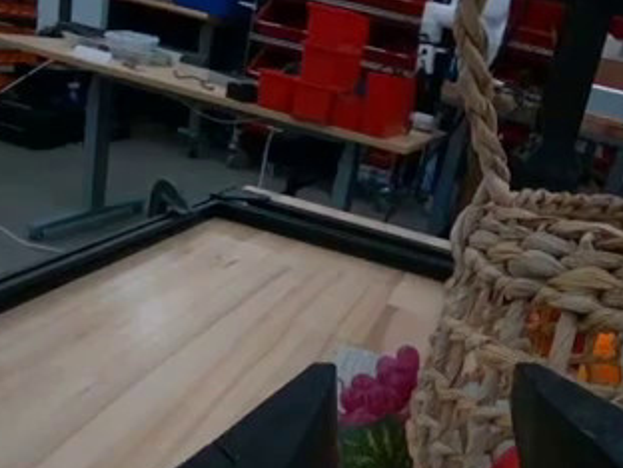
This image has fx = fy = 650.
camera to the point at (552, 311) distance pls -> 20.8 cm.
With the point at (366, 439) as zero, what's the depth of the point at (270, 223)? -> 46.6 cm.
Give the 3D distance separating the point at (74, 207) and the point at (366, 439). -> 327.1 cm.
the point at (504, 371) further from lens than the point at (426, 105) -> No.
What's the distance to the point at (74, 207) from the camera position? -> 338.7 cm.
